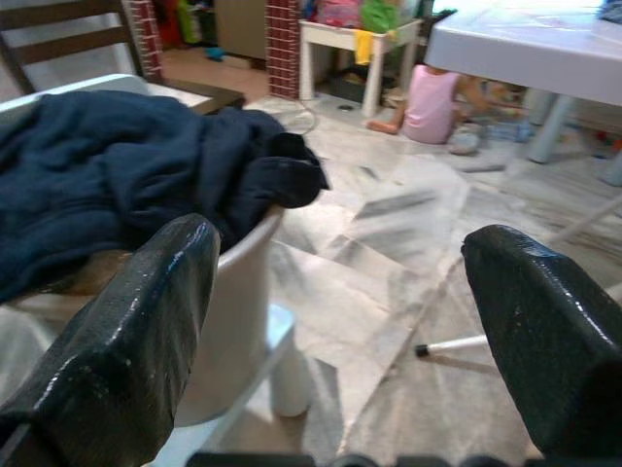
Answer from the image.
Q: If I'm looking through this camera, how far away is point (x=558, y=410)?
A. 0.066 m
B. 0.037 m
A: A.
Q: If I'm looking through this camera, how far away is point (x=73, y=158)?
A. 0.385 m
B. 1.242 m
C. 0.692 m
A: A.
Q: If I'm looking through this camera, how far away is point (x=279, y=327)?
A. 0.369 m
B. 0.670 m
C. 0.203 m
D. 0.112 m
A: B.
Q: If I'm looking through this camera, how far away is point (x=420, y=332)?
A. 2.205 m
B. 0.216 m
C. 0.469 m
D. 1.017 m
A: D.
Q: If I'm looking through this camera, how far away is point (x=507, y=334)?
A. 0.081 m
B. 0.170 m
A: A.
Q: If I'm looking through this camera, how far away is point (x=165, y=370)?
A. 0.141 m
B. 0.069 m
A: B.
